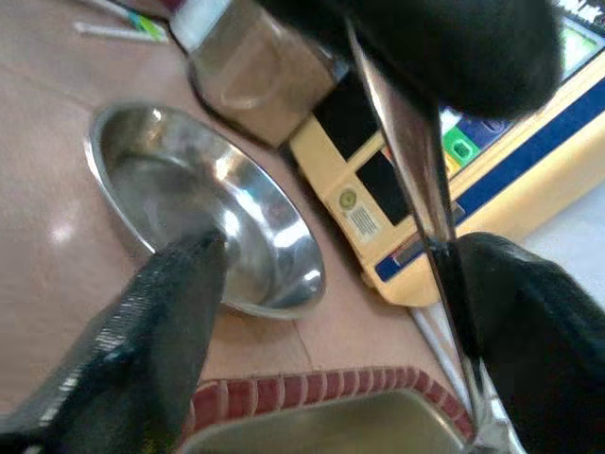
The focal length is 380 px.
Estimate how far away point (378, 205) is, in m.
0.34
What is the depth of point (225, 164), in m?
0.28
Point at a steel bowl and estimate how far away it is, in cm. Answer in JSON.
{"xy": [171, 177], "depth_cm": 24.1}
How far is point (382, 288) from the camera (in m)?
0.32
